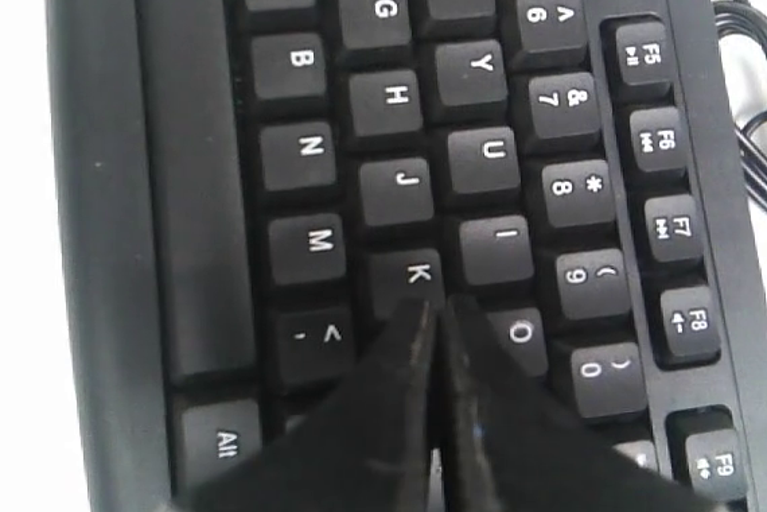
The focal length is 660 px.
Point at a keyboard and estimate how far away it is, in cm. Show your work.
Pixel: (333, 109)
Edges: (62, 220), (748, 220)
Apparent size = 748 - 62 = 686 px
Physical size ~ 14.3 cm
Distance from the camera = focal length * physical size / apparent size = 660 * 14.3 / 686 = 13.8 cm
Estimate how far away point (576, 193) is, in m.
0.138
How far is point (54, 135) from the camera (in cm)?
13.9
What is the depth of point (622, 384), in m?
0.133
